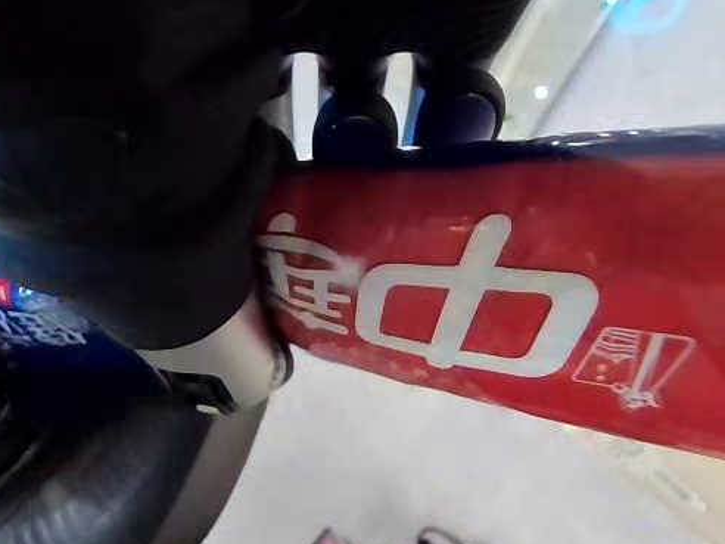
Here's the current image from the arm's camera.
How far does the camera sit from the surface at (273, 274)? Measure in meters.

0.087 meters

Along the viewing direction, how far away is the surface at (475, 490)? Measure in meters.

0.827 meters

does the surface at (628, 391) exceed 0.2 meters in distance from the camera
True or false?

False

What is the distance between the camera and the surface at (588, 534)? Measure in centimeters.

68.2 centimeters

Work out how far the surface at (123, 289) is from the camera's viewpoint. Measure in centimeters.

6.4 centimeters

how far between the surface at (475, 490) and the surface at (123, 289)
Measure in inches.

35.2 inches

